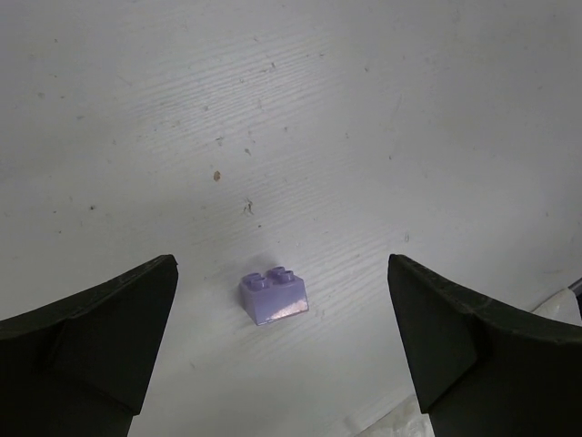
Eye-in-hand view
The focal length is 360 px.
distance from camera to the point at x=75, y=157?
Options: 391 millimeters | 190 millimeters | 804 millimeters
190 millimeters
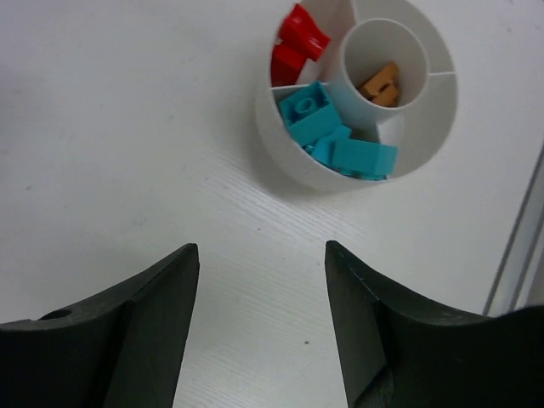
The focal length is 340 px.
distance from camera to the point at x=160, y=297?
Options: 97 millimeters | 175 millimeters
97 millimeters
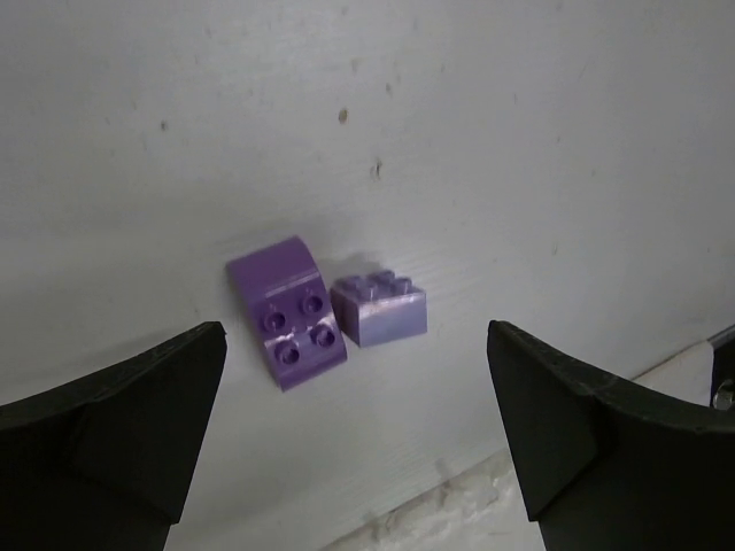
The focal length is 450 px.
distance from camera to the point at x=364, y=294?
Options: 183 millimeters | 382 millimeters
183 millimeters
